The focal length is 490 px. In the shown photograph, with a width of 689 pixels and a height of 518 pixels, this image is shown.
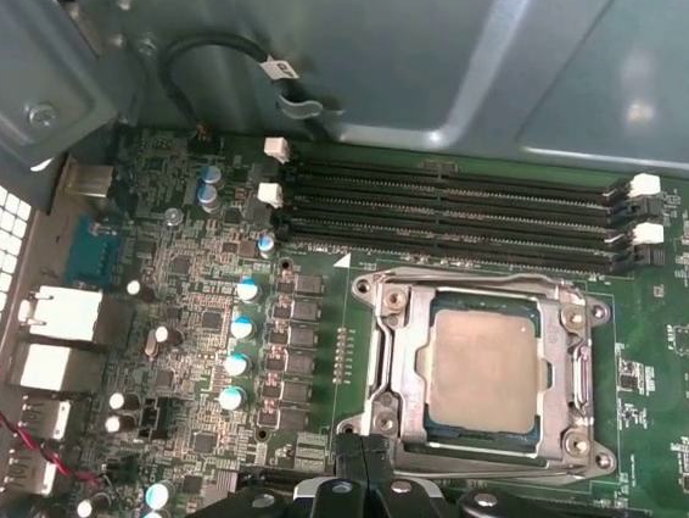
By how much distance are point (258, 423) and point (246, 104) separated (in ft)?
0.408

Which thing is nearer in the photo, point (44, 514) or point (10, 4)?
point (10, 4)

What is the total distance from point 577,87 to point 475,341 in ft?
0.313

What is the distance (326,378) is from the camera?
0.604 feet

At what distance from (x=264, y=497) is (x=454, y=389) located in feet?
0.308

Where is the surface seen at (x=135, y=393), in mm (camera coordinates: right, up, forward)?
(-80, -51, 180)

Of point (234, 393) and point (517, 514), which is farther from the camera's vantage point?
point (234, 393)

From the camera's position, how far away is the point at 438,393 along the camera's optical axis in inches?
6.95

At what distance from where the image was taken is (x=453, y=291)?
0.622ft

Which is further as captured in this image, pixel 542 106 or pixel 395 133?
pixel 395 133

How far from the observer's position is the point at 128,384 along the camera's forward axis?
0.594 feet

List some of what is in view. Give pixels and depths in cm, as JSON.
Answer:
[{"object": "grey case wall", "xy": [430, 56], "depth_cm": 16.4}, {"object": "cpu cover", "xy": [477, 291], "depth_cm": 19.0}]

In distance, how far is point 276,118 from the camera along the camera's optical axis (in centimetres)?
20.2

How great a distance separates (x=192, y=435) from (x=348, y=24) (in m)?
0.153

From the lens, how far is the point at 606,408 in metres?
0.184

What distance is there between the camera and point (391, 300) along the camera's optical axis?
0.616ft

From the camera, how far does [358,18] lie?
0.496ft

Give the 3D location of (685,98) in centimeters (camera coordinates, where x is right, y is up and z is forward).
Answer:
(11.6, 5.5, 16.7)
